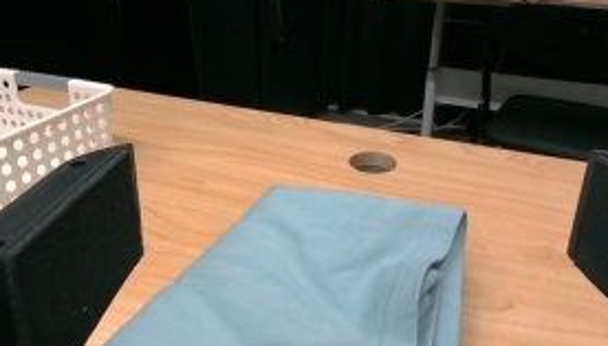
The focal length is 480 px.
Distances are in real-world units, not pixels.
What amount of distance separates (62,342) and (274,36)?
174.8 centimetres

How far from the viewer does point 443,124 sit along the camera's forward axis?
216.5 cm

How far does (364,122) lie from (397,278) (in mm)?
2068

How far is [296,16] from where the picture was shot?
192.4 centimetres

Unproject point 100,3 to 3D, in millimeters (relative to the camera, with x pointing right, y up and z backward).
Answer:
(-651, 543, -1497)

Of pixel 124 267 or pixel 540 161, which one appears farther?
pixel 540 161

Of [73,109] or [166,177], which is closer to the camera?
[73,109]

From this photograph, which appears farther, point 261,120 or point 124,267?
point 261,120

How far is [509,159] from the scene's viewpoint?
516 millimetres

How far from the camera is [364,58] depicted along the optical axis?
2272 mm

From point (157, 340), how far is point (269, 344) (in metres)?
0.061

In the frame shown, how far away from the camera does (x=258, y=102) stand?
1.812 meters

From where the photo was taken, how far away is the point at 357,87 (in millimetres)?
2348

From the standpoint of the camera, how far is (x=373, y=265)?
0.311m

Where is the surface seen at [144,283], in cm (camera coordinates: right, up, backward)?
(-11.3, -7.8, -34.5)

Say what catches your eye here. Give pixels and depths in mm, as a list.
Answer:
- cloth (313, 311): 281 mm

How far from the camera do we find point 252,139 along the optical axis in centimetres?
55.9

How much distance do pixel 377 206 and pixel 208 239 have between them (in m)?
0.140
